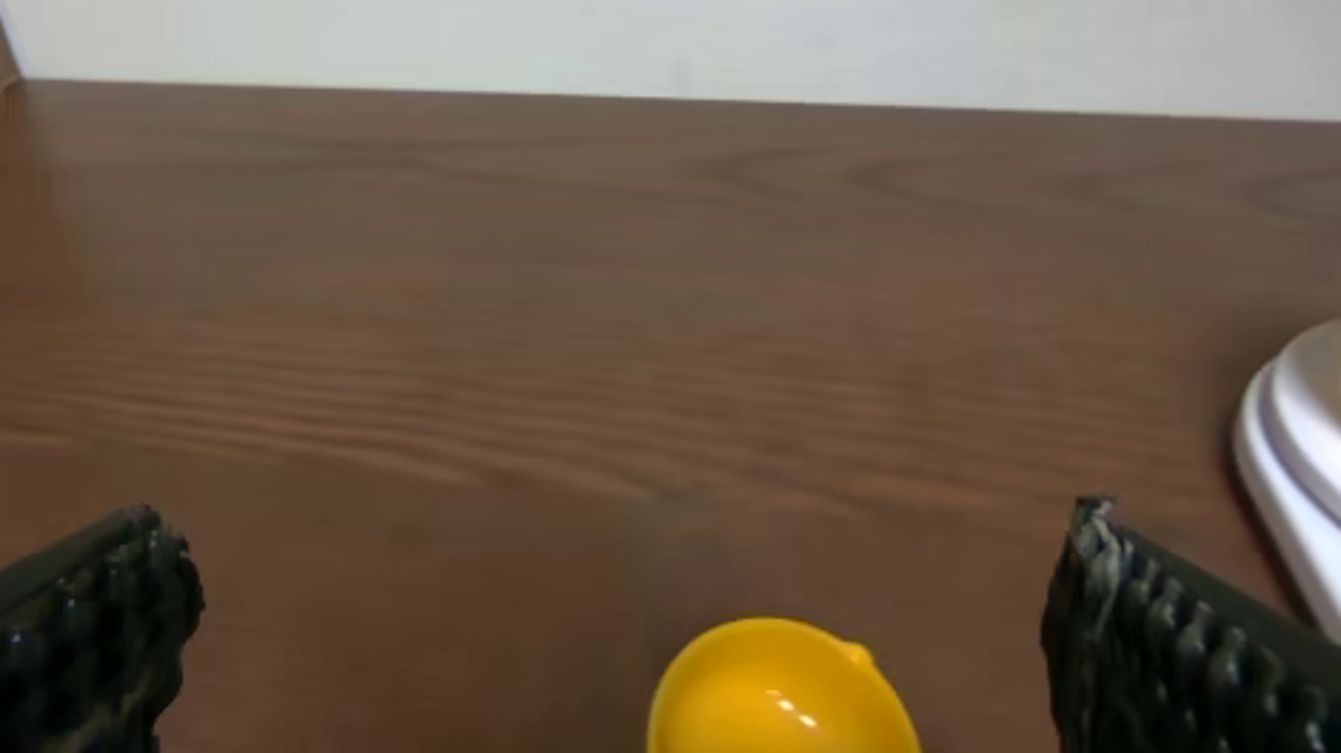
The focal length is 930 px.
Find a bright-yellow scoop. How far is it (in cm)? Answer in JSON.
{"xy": [777, 691], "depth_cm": 24.2}
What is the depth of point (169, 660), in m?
0.09
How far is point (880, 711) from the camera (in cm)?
22.8
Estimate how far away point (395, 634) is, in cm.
27.7
